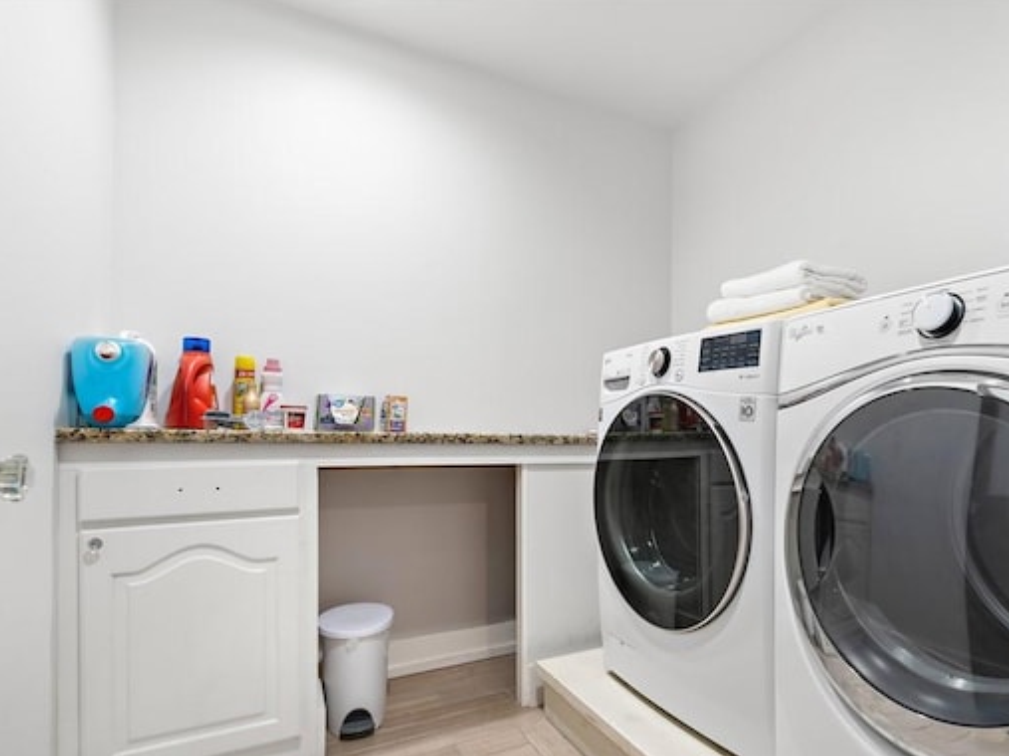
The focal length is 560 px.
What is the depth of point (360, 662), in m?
1.605
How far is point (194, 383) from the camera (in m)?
1.635
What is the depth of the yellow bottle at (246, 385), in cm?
173.8
